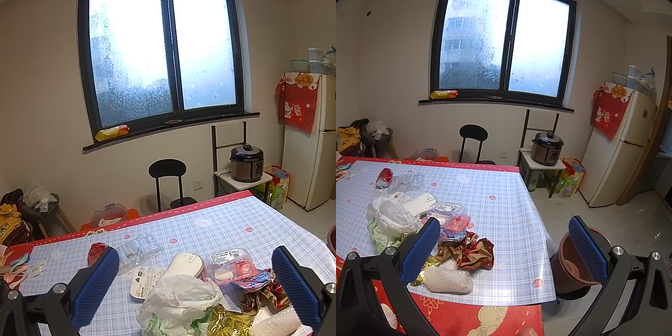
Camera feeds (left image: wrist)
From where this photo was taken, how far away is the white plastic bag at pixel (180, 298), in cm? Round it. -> 32 cm, roughly.
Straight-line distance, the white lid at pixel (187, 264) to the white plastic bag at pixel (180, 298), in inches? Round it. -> ~8 in
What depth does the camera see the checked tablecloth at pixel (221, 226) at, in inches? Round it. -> Around 27 in.
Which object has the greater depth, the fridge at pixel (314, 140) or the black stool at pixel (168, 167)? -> The fridge is further.
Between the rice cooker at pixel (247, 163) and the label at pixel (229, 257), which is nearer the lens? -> Closer: the label
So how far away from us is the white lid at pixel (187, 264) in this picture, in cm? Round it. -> Around 51 cm.
